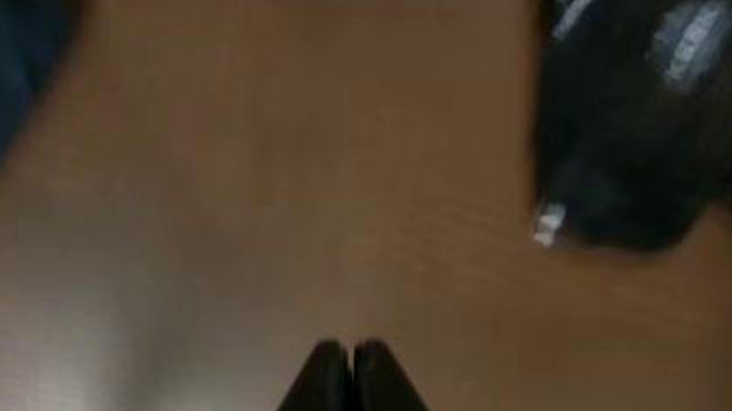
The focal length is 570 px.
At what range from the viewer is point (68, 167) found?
1.226 ft

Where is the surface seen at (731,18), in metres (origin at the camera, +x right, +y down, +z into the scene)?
(0.334, -0.172, 0.509)

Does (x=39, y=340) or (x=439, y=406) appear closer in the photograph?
(x=39, y=340)

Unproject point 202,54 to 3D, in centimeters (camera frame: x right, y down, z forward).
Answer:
(-11.7, -10.7, 39.2)

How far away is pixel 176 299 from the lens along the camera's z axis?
0.400 meters

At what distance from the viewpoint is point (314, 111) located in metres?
0.418

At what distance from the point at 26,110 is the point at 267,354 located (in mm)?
232

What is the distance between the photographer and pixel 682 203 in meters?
0.513

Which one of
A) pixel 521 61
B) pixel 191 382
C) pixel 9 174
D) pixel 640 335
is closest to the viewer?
pixel 9 174

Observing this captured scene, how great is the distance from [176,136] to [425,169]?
190mm

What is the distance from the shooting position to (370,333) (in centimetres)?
44.3

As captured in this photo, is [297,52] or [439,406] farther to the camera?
[439,406]

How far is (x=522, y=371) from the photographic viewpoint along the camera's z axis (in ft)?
1.583

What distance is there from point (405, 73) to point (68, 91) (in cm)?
24.2

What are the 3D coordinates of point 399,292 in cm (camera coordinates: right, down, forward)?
(2.6, 6.7, 44.7)

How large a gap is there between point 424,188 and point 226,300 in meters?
0.172

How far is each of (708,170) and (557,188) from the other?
0.157 m

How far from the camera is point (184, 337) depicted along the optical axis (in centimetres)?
40.4

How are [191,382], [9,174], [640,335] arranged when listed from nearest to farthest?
[9,174] → [191,382] → [640,335]

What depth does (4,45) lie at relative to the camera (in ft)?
1.017

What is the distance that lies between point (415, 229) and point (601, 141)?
183 millimetres

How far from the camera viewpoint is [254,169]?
408 mm

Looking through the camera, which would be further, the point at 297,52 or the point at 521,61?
the point at 521,61
